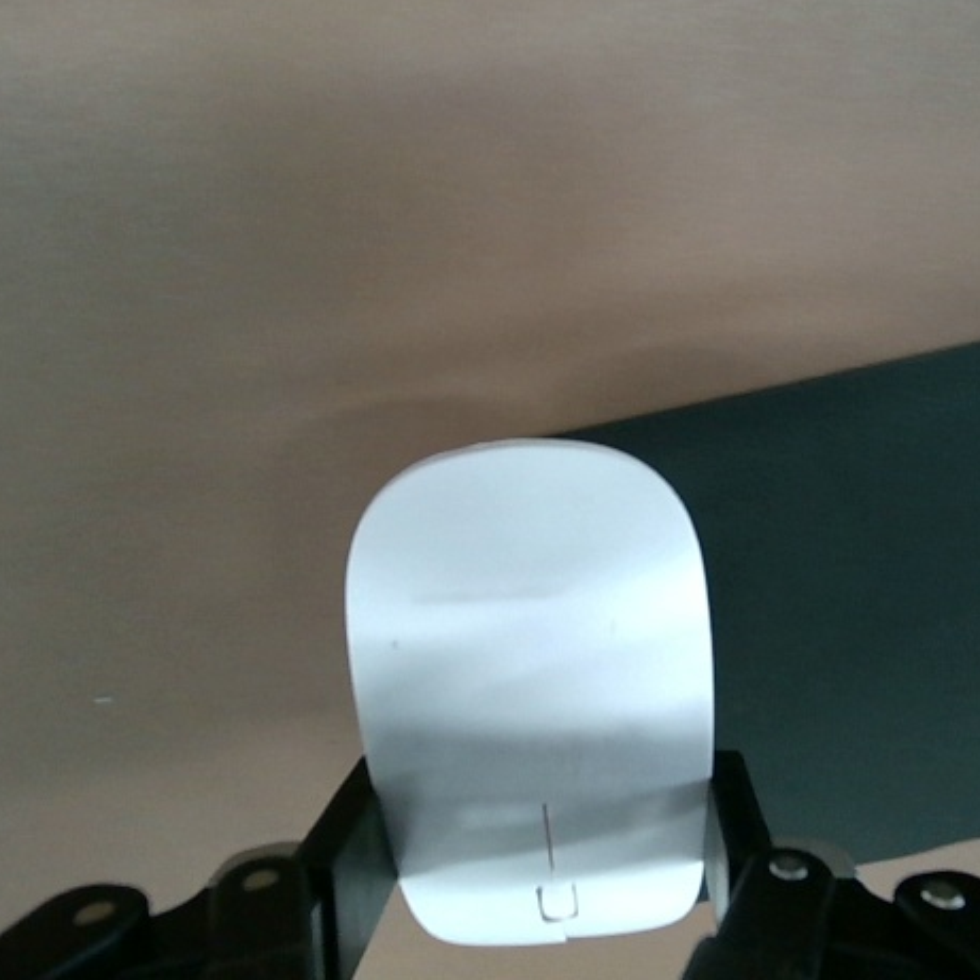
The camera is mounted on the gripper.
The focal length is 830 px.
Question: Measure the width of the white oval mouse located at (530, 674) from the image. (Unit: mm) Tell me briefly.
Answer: I'd estimate 60 mm.

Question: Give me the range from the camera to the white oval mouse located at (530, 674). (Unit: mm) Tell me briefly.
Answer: 137 mm from the camera.

